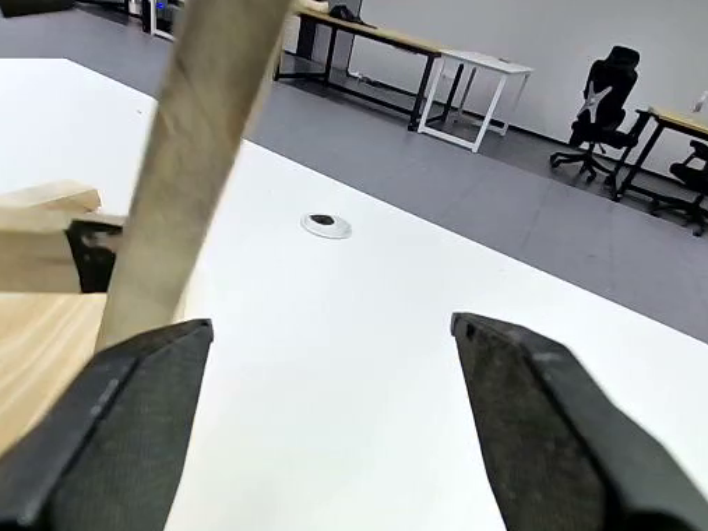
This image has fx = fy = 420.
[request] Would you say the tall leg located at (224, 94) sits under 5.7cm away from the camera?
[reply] No.
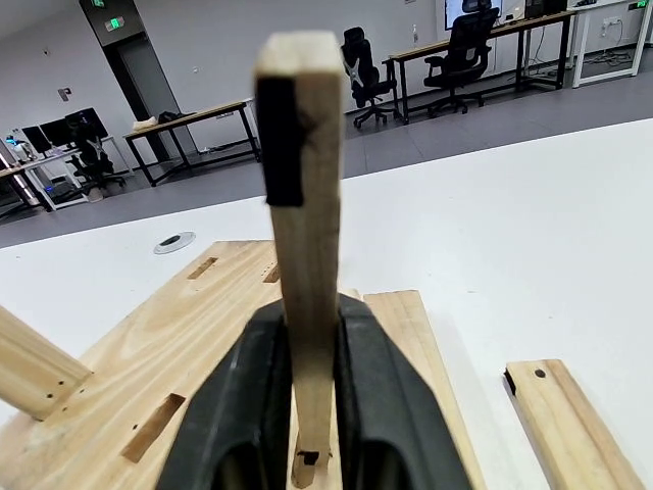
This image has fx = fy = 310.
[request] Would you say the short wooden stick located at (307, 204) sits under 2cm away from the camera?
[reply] No.
